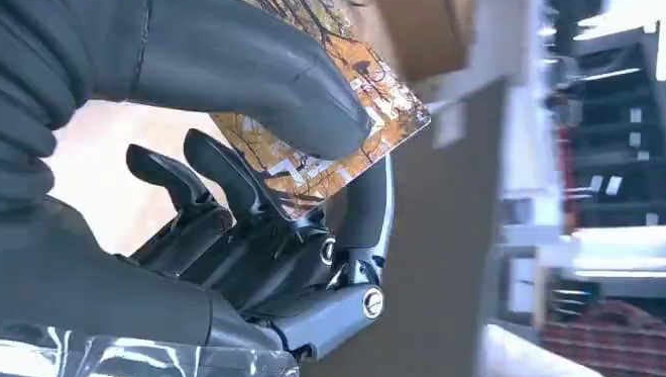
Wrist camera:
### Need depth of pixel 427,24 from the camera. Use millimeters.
771 millimeters

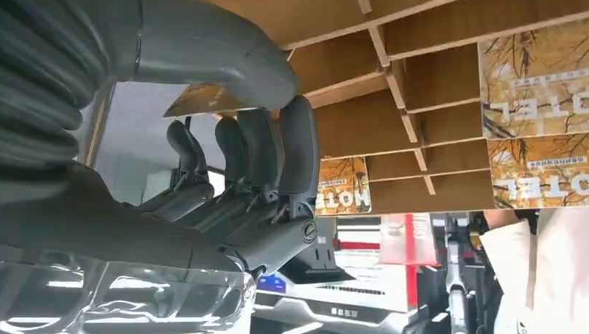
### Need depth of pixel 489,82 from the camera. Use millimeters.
137 millimeters

